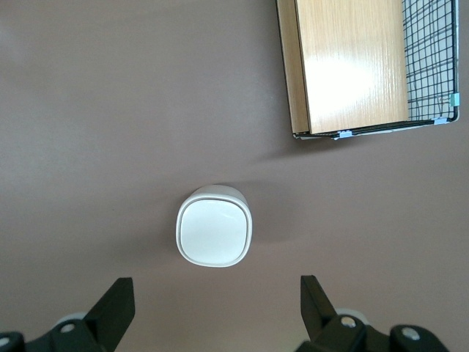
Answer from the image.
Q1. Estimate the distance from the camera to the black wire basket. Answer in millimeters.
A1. 465

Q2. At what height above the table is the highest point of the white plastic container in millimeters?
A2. 127

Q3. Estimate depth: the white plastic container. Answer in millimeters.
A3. 501

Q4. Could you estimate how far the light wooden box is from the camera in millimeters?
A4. 510

